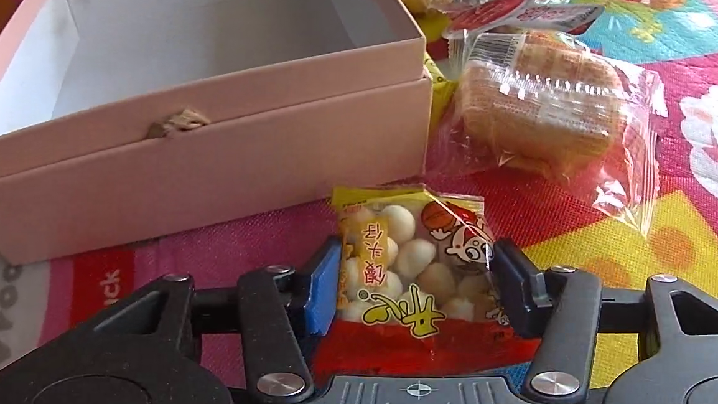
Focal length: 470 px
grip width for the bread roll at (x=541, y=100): 7 cm
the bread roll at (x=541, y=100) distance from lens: 18 cm
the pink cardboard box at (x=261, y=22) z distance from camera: 28 cm
